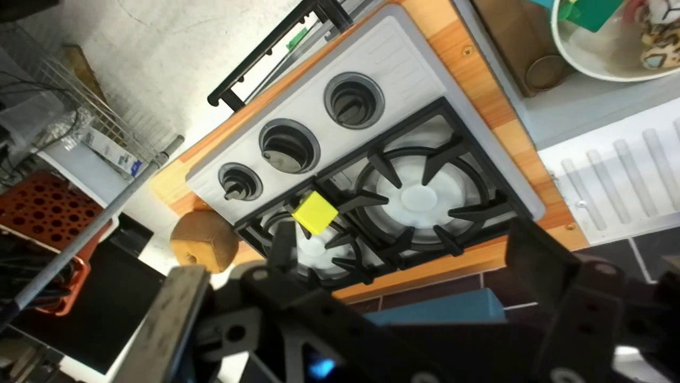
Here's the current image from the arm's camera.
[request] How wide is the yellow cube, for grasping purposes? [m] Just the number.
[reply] 0.031
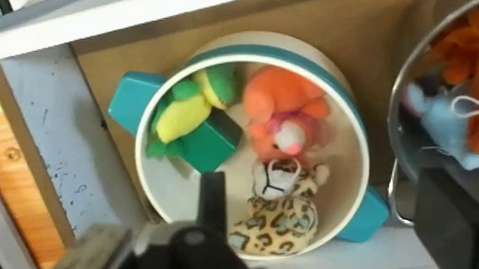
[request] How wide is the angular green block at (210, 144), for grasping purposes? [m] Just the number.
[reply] 0.026
